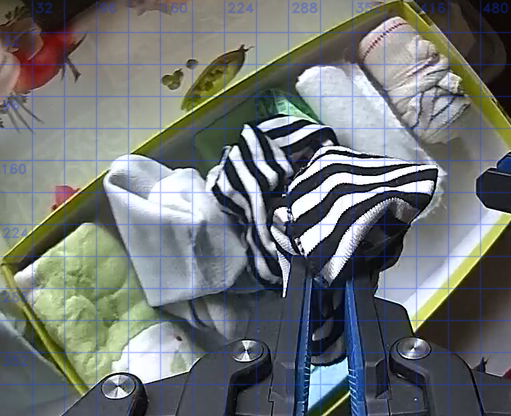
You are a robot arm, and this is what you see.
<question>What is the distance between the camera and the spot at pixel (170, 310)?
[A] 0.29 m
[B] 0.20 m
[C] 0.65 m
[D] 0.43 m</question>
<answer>B</answer>
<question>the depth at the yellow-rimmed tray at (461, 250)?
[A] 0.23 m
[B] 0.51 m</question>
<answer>A</answer>
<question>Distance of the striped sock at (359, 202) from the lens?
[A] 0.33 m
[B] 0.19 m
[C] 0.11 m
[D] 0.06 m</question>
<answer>C</answer>
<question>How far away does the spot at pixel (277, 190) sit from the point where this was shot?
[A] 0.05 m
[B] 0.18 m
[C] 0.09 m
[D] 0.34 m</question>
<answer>B</answer>
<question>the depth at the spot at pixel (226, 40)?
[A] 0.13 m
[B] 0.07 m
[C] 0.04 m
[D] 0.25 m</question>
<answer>D</answer>
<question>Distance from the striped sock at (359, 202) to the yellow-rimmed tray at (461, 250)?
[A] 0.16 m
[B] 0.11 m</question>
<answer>A</answer>
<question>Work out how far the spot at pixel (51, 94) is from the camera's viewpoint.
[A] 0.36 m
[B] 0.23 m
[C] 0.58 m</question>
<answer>B</answer>
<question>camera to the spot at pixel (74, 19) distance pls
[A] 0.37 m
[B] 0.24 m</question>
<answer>B</answer>
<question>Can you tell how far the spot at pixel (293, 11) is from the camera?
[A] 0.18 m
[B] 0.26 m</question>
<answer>B</answer>
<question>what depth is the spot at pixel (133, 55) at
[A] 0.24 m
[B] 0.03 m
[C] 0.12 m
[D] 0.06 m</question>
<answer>A</answer>
